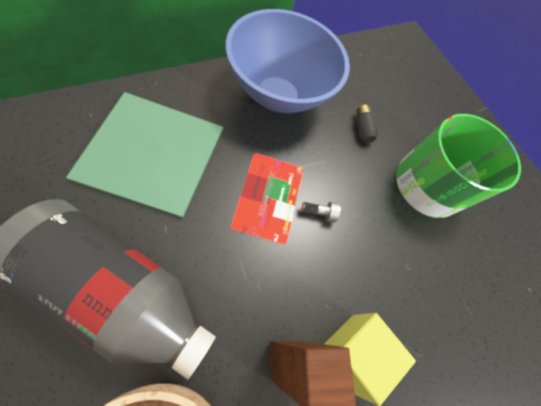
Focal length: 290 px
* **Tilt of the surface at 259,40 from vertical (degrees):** 31
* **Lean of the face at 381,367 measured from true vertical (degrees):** 90
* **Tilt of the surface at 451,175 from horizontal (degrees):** 89
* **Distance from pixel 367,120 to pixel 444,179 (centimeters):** 10.5
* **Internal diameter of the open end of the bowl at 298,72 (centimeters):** 11.6
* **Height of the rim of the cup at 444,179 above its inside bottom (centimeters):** 6.6
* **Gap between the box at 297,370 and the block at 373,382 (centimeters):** 1.8
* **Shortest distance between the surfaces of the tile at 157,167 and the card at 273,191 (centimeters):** 4.0
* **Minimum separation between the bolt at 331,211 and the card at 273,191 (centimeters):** 0.7
